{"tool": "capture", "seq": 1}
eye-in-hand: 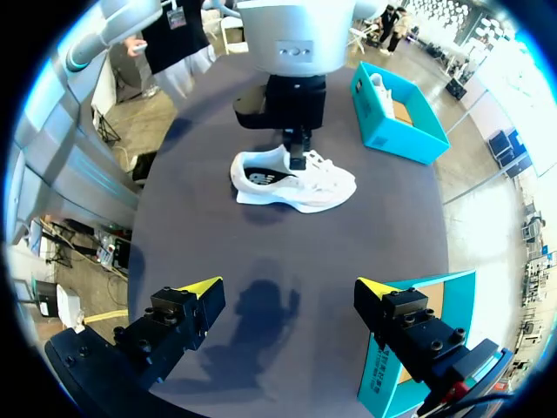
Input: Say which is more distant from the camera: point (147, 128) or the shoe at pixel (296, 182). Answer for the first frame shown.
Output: Point (147, 128)
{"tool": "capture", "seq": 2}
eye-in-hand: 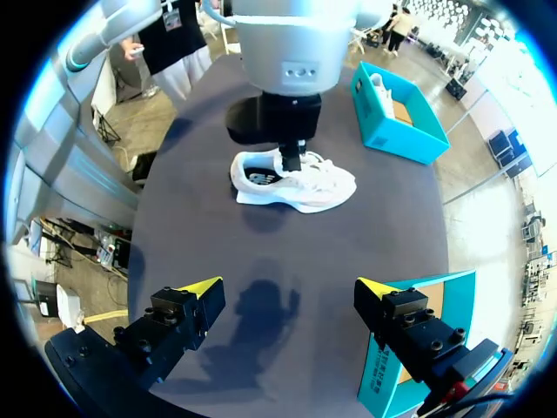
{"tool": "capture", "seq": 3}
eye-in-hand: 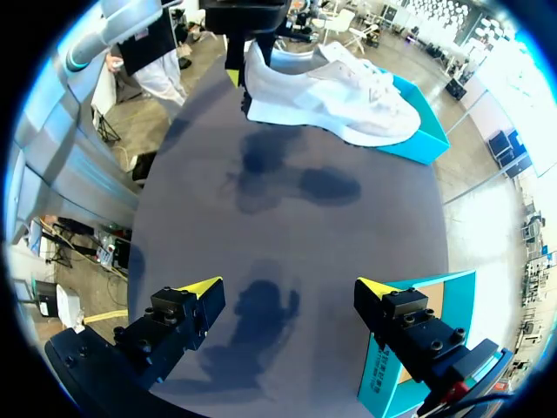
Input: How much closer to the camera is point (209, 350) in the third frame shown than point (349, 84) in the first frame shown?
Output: 32 cm
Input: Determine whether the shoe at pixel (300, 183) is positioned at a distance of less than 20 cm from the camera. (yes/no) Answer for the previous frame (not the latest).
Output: No
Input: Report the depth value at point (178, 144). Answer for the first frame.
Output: 45 cm
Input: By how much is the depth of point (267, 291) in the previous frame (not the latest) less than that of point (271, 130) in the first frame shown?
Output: 12 cm
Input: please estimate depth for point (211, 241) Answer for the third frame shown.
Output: 39 cm
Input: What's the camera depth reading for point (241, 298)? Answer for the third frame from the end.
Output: 36 cm
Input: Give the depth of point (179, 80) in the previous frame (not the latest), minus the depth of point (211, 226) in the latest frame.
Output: 32 cm
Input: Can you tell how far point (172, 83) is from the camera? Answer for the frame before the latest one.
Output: 69 cm
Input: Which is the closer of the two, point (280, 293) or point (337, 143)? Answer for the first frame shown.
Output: Point (280, 293)
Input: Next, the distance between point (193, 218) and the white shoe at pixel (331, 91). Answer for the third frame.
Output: 39 cm
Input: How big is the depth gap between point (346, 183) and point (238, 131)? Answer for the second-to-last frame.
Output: 20 cm
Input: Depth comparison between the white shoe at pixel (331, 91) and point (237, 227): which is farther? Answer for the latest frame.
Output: Point (237, 227)
